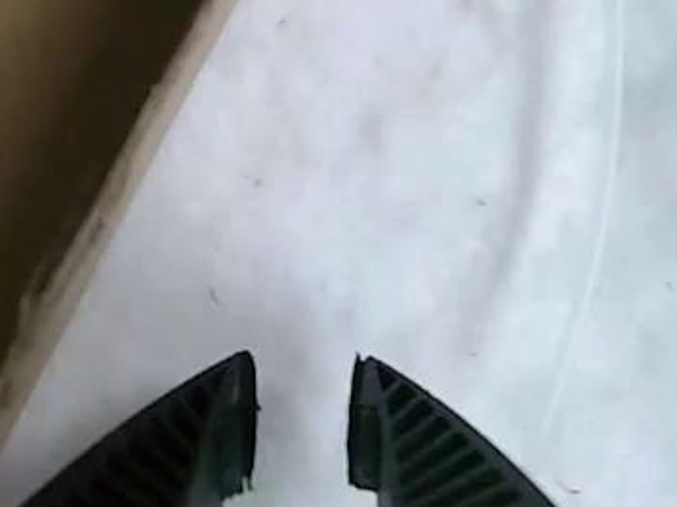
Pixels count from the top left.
pixel 189,176 z distance from camera (metres):
0.17
deeper of pixel 184,149 and pixel 401,458:
pixel 184,149
closer to camera (pixel 203,467 vs pixel 187,281):
pixel 203,467
distance from camera to pixel 214,162 (metres):
0.17
depth to pixel 166,305 (metres):
0.16
pixel 214,162 → pixel 203,467 length (metres):
0.07
